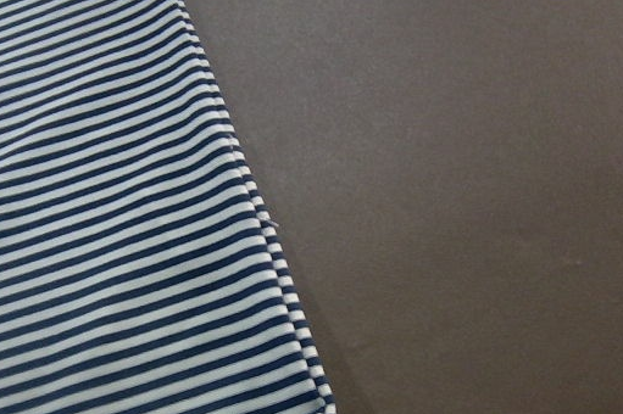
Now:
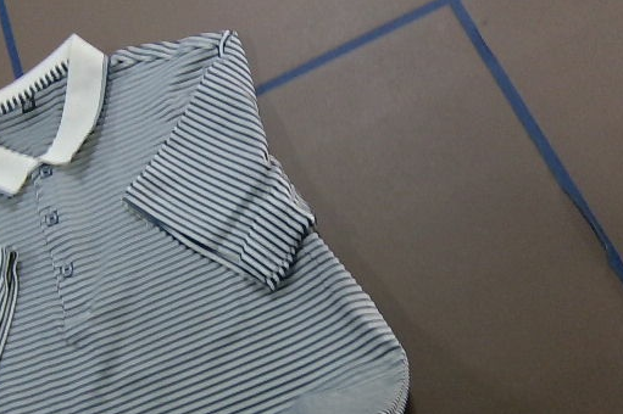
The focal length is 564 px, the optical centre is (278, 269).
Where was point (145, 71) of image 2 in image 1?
out of view
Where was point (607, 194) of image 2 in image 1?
out of view
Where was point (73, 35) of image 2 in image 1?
out of view
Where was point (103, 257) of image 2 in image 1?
out of view
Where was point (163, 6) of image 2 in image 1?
out of view
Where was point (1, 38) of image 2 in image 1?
out of view
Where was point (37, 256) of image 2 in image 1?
out of view
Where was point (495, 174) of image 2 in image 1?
out of view
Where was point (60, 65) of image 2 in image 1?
out of view
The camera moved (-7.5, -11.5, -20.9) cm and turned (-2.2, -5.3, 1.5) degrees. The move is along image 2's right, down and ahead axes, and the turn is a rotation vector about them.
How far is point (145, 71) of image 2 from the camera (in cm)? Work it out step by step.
Match in image 1: out of view, so can't triangulate
Depth: about 53.4 cm
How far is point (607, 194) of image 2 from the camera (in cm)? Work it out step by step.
Match in image 1: out of view, so can't triangulate
Depth: about 41.0 cm
